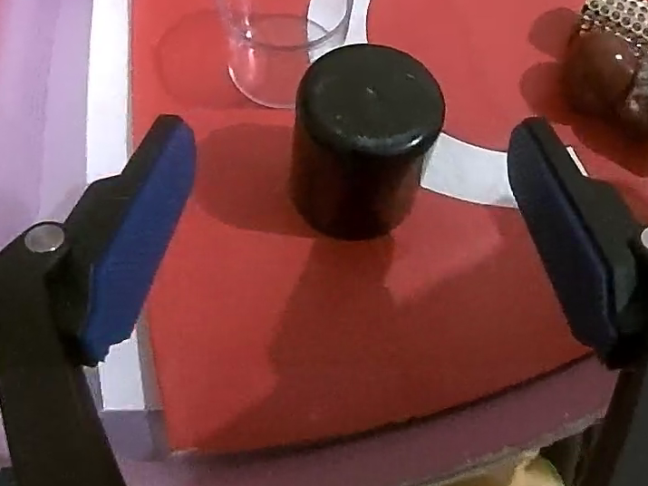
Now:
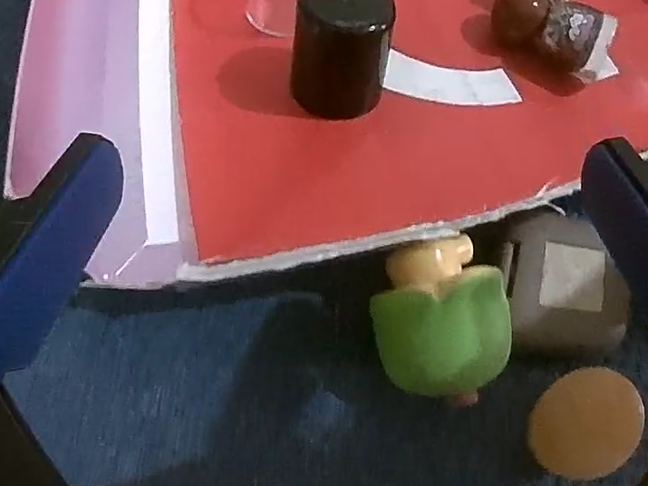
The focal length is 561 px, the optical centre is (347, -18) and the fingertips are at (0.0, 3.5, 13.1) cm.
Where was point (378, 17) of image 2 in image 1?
[419, 124]
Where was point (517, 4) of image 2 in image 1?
[595, 57]
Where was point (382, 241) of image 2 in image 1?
[428, 483]
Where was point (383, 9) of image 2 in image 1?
[426, 108]
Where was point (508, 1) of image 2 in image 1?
[585, 53]
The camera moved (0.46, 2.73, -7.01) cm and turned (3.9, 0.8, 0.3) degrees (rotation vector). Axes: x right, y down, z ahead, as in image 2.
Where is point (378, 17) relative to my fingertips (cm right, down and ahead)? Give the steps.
In image 1: (419, 124)
Lens distortion: small
Corrected for the turn = (419, 124) rotated by (-3.9, -0.8, -0.3) degrees = (413, 165)
Parallax in y = 165 - 17 = 148 px
Pixels from centre = 165 - (-18) = 183 px
Depth = (focal length * move down - pixels from centre * move ahead) / parallax = (561 * 2.73 - 183 * (-7.01)) / 148 = (1531.53 - (-1282.83)) / 148 = 2814.36 / 148 = 19.0 cm
Right of the camera = (x - centre x) * depth / focal length = (378 - 347) * 19.0 / 561 = 1.0 cm
Down from the camera = (y - centre y) * depth / focal length = (17 - (-18)) * 19.0 / 561 = 1.2 cm
Offset = (right, down, depth) - fingertips = (1.0, 1.2, 19.0) - (0.0, 3.5, 13.1) = (1.0, -2.3, 5.9) cm
If I closed now, would that point be between the fingertips? no
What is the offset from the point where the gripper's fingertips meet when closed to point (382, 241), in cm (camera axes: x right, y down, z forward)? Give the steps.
In image 1: (428, 483)
Lens distortion: too large to triangulate
Depth by eye: about 13.2 cm
Right of the camera: about 0.9 cm
Down from the camera: about 6.6 cm
Offset = (right, down, depth) - fingertips = (0.9, 6.6, 13.2) - (0.0, 3.5, 13.1) = (0.9, 3.1, 0.1) cm
If I closed now, would that point be between the fingertips? no
